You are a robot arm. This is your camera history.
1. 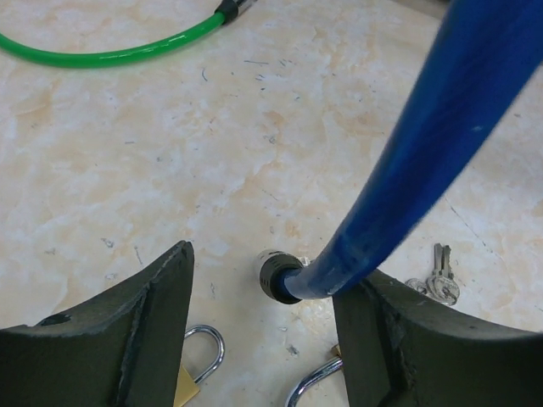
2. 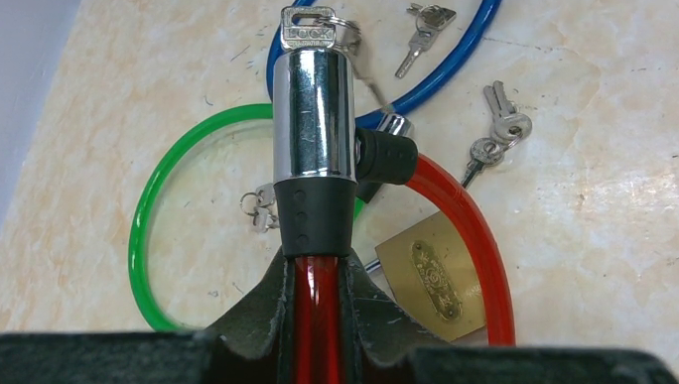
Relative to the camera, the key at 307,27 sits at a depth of 13.1 cm.
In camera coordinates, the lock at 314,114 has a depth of 11.9 cm.
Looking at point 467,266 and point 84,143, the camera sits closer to point 467,266.
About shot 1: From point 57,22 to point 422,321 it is 44.8 cm.
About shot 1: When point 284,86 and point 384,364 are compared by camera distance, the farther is point 284,86.
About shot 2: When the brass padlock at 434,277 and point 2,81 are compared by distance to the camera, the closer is the brass padlock at 434,277.
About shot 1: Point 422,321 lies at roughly 7.2 cm from the camera.
